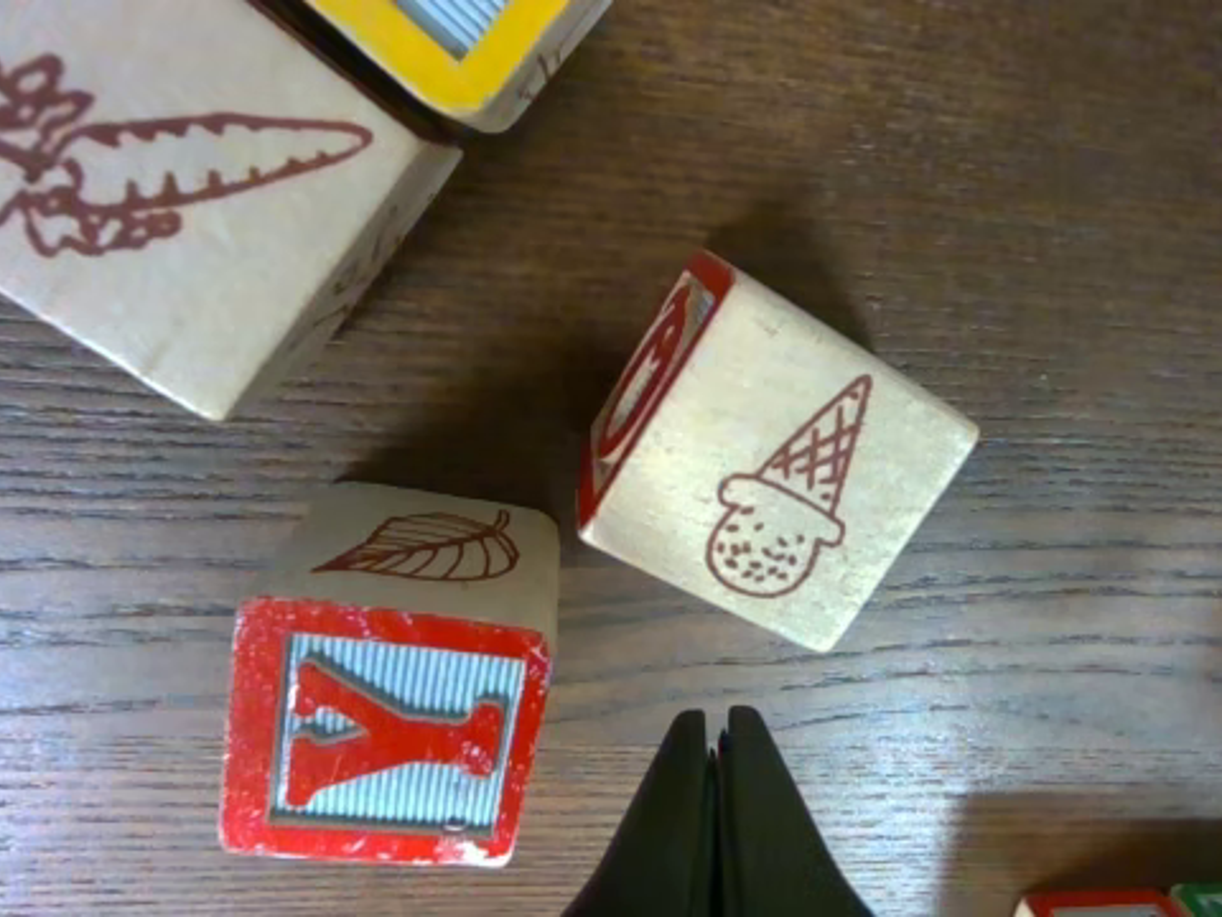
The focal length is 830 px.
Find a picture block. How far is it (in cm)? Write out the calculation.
Location: (770, 459)
Edge pixels: (682, 587), (841, 338)
Apparent size = √((841 - 682)² + (587 - 338)²) = 295 px
Actual size ≈ 2.9 cm
Depth = focal length · actual size / apparent size = 830 · 2.9 / 295 = 8.2 cm
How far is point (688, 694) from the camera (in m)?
0.12
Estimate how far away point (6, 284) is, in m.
0.06
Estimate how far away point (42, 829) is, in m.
0.11
